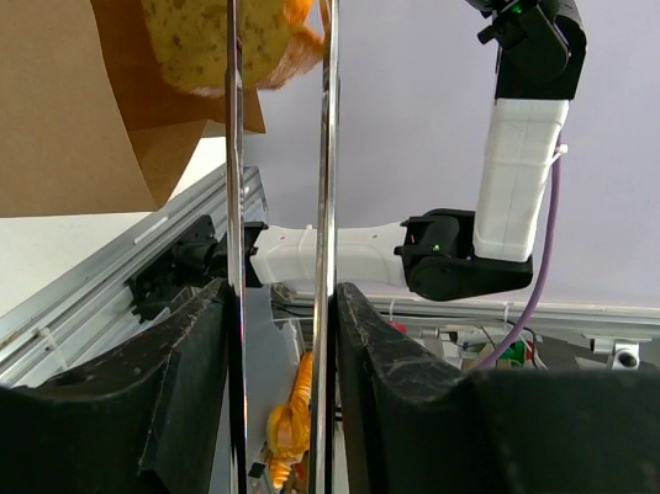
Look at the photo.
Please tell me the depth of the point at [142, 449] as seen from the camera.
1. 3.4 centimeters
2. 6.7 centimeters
2
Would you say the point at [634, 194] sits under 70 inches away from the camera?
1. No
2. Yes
2
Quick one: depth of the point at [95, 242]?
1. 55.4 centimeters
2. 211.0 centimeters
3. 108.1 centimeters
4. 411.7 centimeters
1
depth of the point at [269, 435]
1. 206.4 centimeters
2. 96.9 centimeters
2
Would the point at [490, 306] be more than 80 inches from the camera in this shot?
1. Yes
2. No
2
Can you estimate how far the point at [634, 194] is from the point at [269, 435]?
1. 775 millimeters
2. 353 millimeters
1
